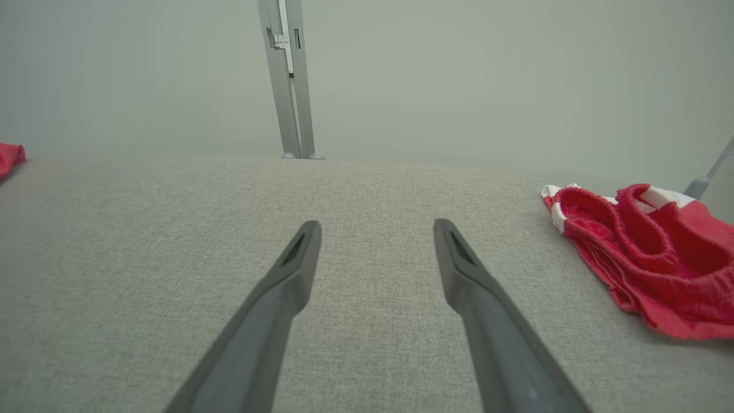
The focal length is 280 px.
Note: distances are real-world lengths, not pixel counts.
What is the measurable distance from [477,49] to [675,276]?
51.4cm

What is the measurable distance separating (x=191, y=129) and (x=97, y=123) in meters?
0.257

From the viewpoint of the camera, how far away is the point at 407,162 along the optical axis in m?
0.680

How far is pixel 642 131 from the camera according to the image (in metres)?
0.602

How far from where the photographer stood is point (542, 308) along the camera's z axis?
18.0cm

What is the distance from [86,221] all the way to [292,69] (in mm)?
469

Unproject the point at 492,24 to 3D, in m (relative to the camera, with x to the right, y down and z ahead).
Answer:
(0.236, -0.335, 0.515)

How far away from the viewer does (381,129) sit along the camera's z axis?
2.104ft

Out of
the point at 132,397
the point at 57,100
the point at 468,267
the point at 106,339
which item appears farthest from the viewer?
the point at 57,100

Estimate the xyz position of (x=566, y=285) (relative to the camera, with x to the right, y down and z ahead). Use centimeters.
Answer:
(14.1, 5.7, 19.6)

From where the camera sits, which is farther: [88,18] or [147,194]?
[88,18]

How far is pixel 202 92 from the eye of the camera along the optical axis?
628 mm

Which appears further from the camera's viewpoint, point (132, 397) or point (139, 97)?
point (139, 97)

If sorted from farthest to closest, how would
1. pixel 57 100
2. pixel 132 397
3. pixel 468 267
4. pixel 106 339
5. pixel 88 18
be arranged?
pixel 57 100 → pixel 88 18 → pixel 106 339 → pixel 132 397 → pixel 468 267

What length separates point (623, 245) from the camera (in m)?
0.201

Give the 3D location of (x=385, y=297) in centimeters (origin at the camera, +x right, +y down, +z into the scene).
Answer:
(1.3, 6.0, 18.3)

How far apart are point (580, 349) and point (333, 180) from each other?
0.251m

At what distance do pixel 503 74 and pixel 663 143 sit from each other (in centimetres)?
42.5

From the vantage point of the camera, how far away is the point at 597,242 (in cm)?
20.4

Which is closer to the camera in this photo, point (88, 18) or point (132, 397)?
point (132, 397)

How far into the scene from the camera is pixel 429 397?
0.449 feet

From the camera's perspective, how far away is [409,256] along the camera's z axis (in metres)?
0.215

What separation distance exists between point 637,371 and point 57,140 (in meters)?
1.166
